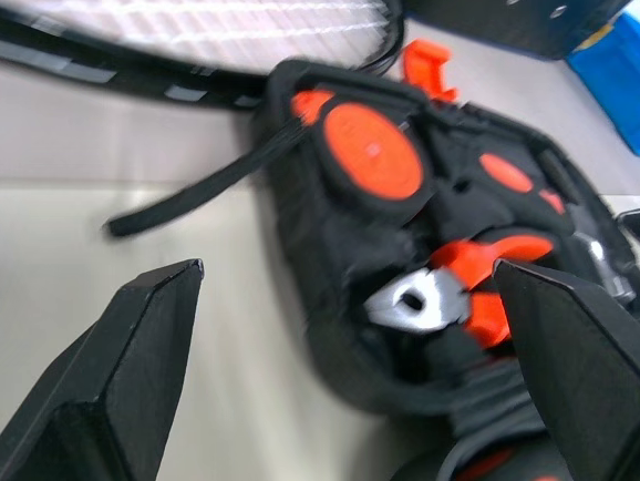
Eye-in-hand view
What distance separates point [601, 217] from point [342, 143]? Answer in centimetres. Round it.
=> 21 centimetres or so.
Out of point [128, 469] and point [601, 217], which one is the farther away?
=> Point [601, 217] is deeper.
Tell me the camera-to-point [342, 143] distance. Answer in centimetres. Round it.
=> 16 centimetres, roughly.
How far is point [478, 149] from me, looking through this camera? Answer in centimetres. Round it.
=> About 23 centimetres from the camera.
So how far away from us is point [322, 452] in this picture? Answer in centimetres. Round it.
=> Looks like 12 centimetres.
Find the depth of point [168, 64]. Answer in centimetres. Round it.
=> The depth is 15 centimetres.
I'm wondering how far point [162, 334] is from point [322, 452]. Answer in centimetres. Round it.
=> 7 centimetres
